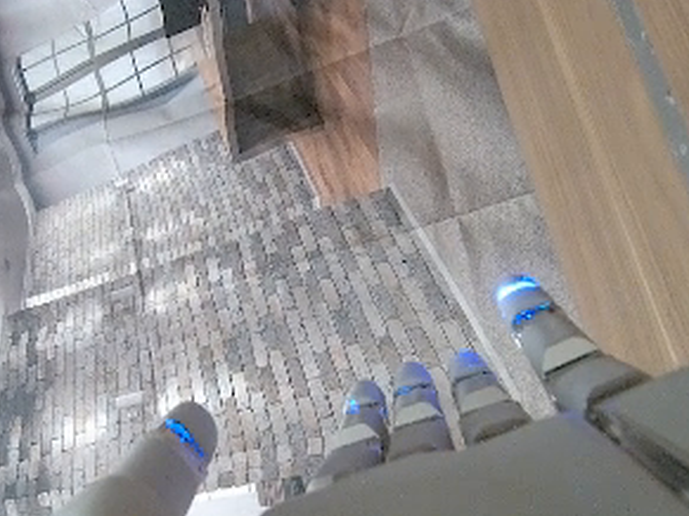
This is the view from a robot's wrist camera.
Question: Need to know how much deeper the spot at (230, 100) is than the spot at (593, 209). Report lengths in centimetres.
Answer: 27.1 centimetres.

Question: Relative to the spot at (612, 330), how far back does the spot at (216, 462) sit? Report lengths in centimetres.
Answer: 15.7 centimetres.

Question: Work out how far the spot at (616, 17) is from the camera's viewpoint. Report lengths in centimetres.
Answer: 31.9 centimetres.

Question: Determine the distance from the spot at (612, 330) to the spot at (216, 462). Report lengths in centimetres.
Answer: 43.3 centimetres.

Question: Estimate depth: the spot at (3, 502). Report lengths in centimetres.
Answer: 64.1 centimetres.

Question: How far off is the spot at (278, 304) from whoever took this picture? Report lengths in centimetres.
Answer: 62.5 centimetres.

